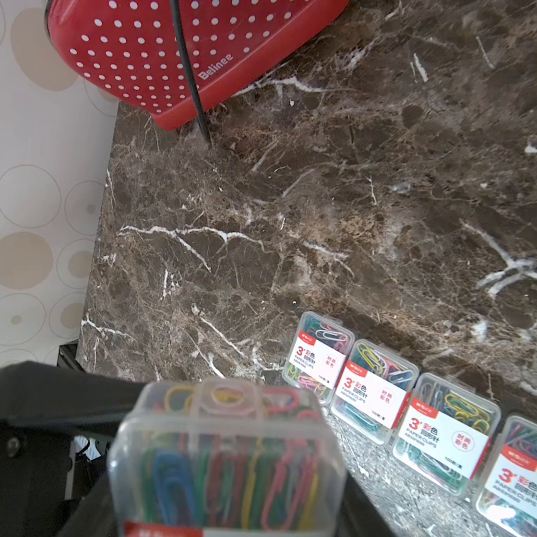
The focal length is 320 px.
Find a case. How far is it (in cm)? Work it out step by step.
Pixel: (379, 376)
Opposite edges: (355, 428), (391, 349)
Size in the image = √((391 - 355)² + (428 - 349)²) = 87 px
True size ≈ 7.0 cm
Depth = focal length · true size / size in the image = 320 · 7.0 / 87 = 25.7 cm
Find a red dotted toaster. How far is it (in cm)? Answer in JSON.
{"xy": [113, 39], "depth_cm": 29.7}
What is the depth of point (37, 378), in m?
0.12
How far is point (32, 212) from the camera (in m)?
0.58
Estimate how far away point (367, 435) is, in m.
0.27
